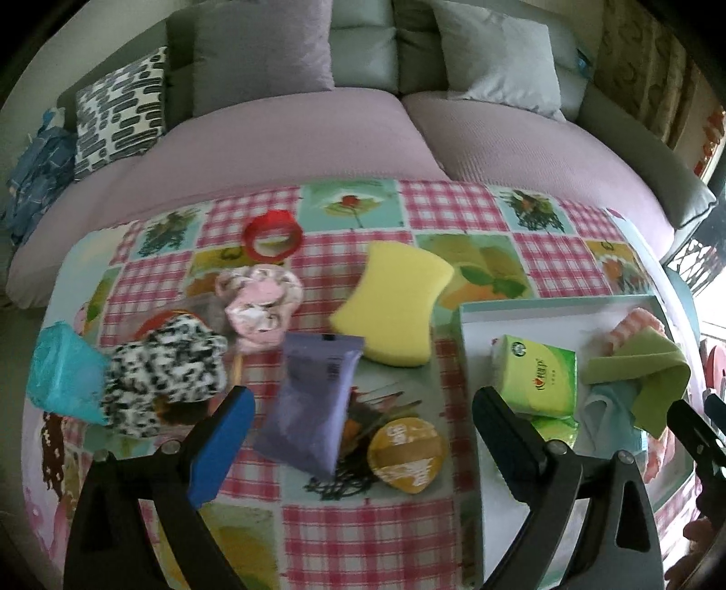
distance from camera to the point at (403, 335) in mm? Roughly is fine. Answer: Around 193 millimeters.
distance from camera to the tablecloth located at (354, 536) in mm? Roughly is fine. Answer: Around 147 millimeters.
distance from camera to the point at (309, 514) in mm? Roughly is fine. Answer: Around 155 millimeters.
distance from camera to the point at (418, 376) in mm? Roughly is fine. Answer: Around 207 millimeters.
